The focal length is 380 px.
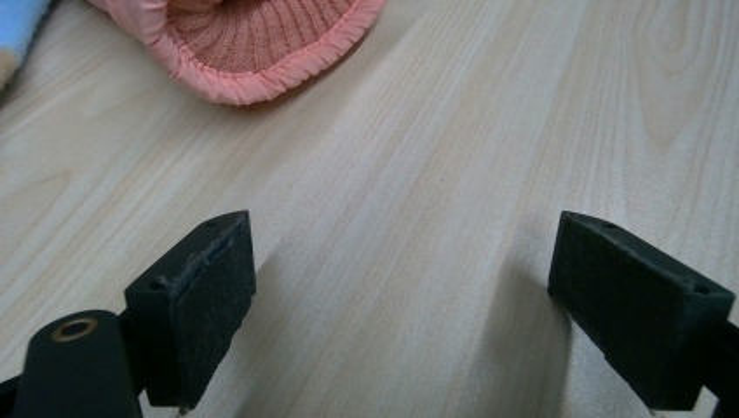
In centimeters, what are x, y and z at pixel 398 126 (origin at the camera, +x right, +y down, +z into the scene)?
(1.0, -2.9, 13.0)

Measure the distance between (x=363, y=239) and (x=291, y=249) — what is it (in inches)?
0.82

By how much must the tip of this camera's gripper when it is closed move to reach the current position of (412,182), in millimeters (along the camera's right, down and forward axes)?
(4, -16, 6)

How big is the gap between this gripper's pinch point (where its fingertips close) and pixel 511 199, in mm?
36

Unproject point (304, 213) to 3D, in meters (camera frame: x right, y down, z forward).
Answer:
(-0.020, 0.001, 0.114)

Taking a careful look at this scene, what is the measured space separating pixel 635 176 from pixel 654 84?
1.80 inches

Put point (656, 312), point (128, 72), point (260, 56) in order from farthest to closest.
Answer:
point (128, 72) > point (260, 56) > point (656, 312)

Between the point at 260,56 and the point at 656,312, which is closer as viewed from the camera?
the point at 656,312

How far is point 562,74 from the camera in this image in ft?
0.47

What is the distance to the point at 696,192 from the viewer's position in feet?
0.39

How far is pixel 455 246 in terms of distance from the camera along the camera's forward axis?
11.0cm

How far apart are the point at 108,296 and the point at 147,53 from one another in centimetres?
9.7

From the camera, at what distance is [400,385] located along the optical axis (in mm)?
93

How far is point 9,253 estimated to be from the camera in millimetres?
108

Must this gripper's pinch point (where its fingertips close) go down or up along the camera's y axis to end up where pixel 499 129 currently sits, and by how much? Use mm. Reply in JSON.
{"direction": "up", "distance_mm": 35}

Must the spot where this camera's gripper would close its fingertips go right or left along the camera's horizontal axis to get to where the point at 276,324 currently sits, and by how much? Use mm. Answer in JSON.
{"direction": "left", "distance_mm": 34}

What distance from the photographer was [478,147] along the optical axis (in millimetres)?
126

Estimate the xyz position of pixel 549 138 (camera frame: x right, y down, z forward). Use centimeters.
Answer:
(6.1, -2.4, 12.8)

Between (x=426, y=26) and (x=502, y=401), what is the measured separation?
137 mm

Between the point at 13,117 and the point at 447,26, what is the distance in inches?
6.44

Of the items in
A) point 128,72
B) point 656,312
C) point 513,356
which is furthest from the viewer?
point 128,72

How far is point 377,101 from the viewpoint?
13.5cm

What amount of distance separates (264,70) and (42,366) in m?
0.10

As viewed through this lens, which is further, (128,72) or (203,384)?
(128,72)

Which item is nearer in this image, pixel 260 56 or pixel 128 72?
pixel 260 56

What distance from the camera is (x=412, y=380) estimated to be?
93mm

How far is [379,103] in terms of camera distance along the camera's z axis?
135 millimetres
